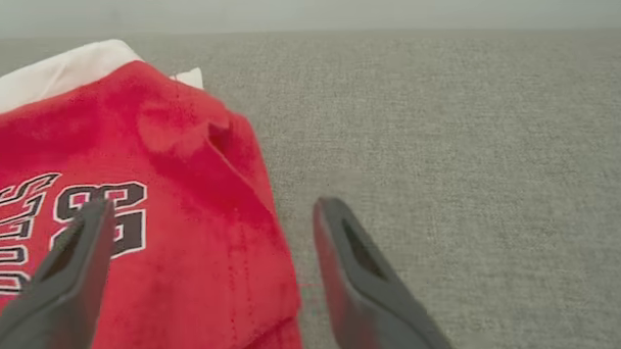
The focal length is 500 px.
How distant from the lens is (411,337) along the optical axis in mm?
77

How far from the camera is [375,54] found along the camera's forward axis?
0.765 ft

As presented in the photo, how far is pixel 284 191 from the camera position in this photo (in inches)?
6.46

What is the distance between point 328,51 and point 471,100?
65mm

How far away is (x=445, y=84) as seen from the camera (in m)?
0.22

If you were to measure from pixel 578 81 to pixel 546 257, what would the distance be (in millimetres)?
107

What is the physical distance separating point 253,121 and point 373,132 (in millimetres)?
44

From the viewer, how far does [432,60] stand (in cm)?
23.2

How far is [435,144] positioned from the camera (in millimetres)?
187

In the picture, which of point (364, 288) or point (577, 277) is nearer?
point (364, 288)

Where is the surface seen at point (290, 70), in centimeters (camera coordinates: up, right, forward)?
(4.5, -0.9, 21.7)

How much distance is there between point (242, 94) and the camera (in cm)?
20.1

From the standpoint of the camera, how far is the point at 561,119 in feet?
0.68

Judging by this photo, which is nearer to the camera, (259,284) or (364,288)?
(364,288)

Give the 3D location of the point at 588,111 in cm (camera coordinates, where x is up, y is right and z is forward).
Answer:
(2.5, 10.7, 21.2)

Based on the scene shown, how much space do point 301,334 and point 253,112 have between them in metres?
0.09

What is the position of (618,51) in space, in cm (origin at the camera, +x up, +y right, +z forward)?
(5.8, 14.3, 25.5)

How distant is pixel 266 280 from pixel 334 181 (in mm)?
46

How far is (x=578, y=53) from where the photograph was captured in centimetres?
24.8
